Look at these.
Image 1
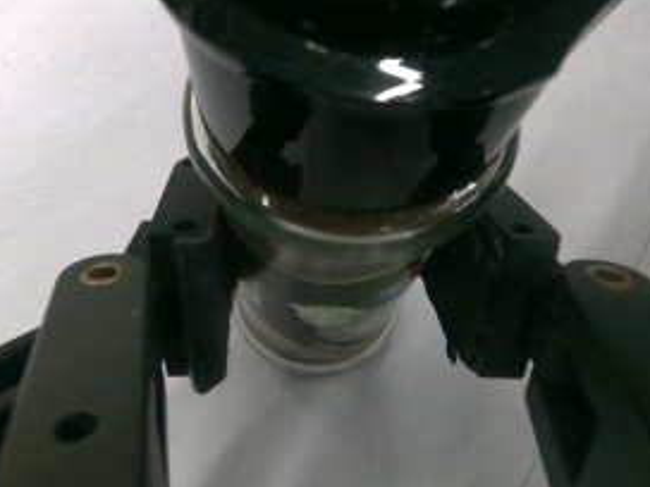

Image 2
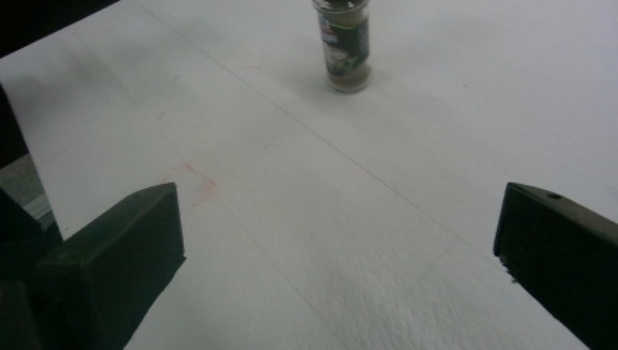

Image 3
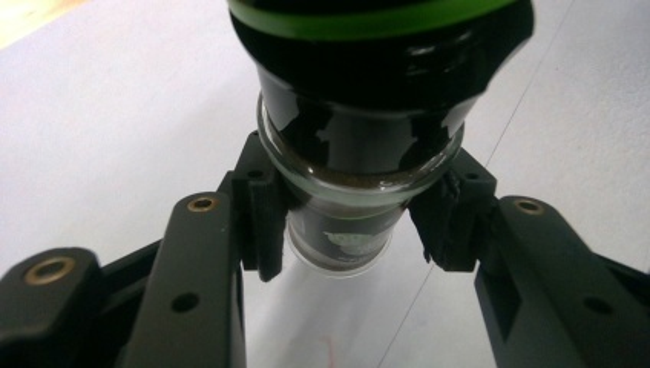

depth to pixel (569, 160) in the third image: 20.2cm.
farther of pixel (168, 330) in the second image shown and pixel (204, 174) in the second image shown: Pixel (204, 174) in the second image shown.
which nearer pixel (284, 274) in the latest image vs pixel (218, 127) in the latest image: Pixel (284, 274) in the latest image.
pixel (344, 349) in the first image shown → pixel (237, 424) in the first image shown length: 3.9cm.
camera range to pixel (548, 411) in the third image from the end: 5.5cm.
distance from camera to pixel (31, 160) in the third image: 18.2cm.
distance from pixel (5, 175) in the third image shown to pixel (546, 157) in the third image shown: 30.8cm.
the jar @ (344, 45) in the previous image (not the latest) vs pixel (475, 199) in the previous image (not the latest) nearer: Pixel (475, 199) in the previous image (not the latest).
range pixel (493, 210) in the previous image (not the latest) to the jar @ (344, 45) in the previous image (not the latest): 15.5cm.
